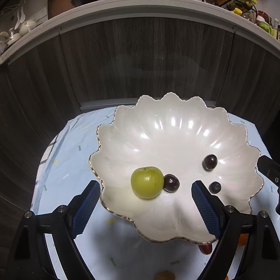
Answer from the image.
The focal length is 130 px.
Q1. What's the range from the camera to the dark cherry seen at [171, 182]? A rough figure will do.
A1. 0.19 m

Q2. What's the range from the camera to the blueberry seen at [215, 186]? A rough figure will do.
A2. 0.18 m

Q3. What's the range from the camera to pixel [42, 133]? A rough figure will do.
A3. 0.64 m

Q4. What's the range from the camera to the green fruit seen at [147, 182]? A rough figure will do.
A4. 0.17 m

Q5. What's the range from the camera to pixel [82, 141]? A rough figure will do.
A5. 0.28 m

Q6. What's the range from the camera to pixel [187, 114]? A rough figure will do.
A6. 0.28 m

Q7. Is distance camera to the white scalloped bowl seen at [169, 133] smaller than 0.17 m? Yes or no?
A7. No

